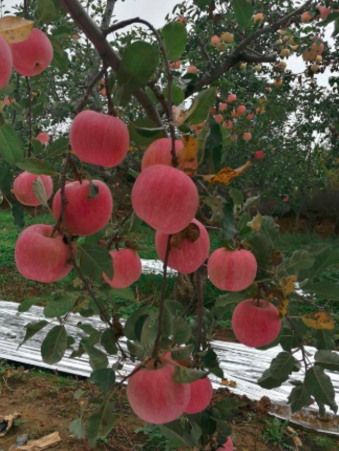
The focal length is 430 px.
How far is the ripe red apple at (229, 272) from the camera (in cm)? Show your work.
Endpoints: (207, 269), (257, 269)
Real size ≈ 9.8 cm
Apparent size = 257 − 207 = 50 px
Distance = focal length × real size ÷ apparent size = 430 × 9.8 ÷ 50 = 84.3 cm
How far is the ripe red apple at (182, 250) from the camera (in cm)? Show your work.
Endpoints: (193, 219), (192, 272)
Real size ≈ 8.8 cm
Apparent size = √((193 − 192)² + (272 − 219)²) = 53 px
Distance = focal length × real size ÷ apparent size = 430 × 8.8 ÷ 53 = 71.4 cm
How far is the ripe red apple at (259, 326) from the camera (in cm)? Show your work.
Endpoints: (231, 323), (281, 323)
Real size ≈ 11.1 cm
Apparent size = 281 − 231 = 50 px
Distance = focal length × real size ÷ apparent size = 430 × 11.1 ÷ 50 = 95.5 cm
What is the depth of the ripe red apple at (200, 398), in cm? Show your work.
Endpoints: (203, 378), (196, 413)
Real size ≈ 7.6 cm
Apparent size = √((203 − 196)² + (413 − 378)²) = 36 px
Distance = focal length × real size ÷ apparent size = 430 × 7.6 ÷ 36 = 90.8 cm
